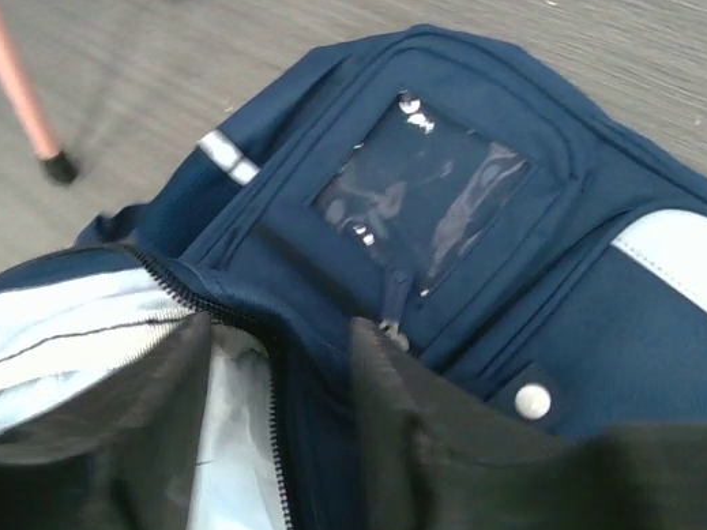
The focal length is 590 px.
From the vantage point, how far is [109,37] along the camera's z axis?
0.419m

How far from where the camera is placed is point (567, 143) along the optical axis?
0.273 m

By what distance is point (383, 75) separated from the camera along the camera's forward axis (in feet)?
0.979

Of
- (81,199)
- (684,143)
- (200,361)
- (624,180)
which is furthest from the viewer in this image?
(81,199)

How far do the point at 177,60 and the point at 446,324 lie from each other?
270 mm

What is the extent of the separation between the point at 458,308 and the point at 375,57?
13.4cm

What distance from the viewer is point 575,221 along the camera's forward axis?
0.878ft

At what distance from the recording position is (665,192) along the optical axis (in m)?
0.259

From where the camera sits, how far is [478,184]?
0.929 feet

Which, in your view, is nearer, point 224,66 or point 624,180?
point 624,180

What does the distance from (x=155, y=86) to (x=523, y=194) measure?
265 mm

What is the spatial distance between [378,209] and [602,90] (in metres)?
0.160

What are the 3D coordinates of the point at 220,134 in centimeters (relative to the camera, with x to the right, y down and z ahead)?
(-7.5, -7.3, 32.4)

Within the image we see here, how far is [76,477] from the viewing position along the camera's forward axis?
0.051 metres

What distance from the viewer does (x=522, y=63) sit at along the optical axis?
288 mm

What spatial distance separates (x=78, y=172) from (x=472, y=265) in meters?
0.277

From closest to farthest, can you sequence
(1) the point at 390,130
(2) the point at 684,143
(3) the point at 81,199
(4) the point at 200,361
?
(4) the point at 200,361, (1) the point at 390,130, (2) the point at 684,143, (3) the point at 81,199

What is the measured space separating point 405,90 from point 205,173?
0.117 meters

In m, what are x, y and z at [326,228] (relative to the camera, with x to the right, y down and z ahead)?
(-0.014, -0.018, 0.296)

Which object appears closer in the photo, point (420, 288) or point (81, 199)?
point (420, 288)

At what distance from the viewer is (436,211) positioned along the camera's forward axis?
11.28 inches

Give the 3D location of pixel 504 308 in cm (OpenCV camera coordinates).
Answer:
(6.7, 1.9, 27.2)
